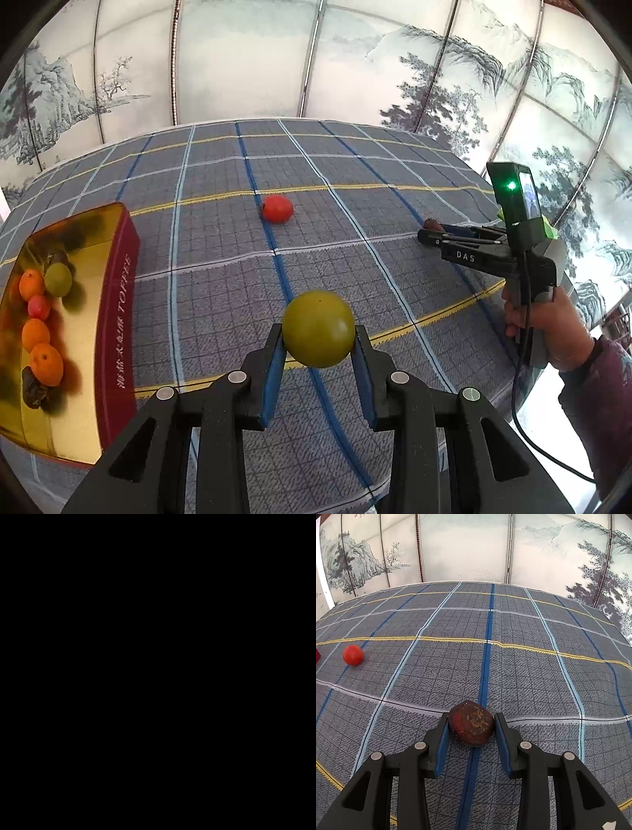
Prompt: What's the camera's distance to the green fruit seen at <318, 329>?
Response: 96 mm

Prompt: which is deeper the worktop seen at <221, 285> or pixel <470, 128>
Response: pixel <470, 128>

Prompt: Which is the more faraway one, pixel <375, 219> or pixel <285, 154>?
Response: pixel <285, 154>

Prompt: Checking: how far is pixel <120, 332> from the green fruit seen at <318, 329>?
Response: 153 mm

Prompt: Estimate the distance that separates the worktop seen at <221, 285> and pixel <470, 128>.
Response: 1216 mm

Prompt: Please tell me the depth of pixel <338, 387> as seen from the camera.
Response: 161 mm

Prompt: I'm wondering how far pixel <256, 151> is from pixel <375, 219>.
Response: 242 mm

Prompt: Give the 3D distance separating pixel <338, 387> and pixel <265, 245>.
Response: 150 mm

